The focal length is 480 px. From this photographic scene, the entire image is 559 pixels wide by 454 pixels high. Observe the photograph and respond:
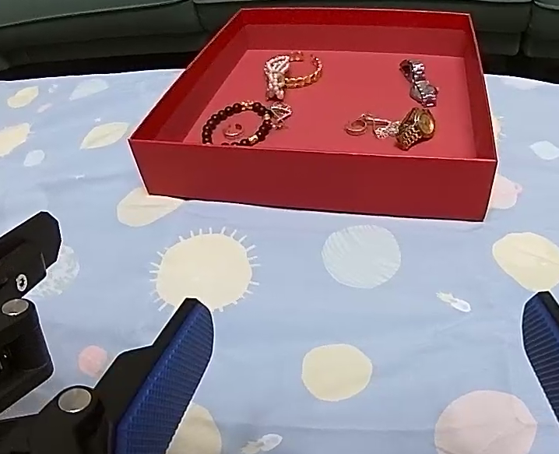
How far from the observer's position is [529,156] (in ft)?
1.052

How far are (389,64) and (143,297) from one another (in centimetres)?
31.9

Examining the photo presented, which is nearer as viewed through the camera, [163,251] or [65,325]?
[65,325]

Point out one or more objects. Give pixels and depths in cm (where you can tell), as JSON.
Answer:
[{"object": "dark watch", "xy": [419, 81], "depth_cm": 39.9}, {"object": "dark bead bracelet", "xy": [240, 125]}, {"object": "red tray", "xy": [310, 182], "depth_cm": 29.7}]

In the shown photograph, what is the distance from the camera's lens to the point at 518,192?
29.8 cm

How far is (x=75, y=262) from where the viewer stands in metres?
0.310

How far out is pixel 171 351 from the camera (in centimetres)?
9.2

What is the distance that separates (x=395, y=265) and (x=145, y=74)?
0.356 metres

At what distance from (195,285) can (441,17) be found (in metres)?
0.338

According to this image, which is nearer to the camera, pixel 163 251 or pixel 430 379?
pixel 430 379

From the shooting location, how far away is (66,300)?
0.948ft

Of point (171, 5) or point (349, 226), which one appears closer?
point (349, 226)

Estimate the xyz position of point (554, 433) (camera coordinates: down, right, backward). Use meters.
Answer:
(0.103, 0.124, -0.185)

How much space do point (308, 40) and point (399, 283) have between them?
30.7 centimetres

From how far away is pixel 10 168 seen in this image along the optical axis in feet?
1.326

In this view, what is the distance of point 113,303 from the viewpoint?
0.282 m

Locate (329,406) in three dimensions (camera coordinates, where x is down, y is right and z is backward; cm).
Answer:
(8.7, 2.1, -22.0)

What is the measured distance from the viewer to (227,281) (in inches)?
11.18
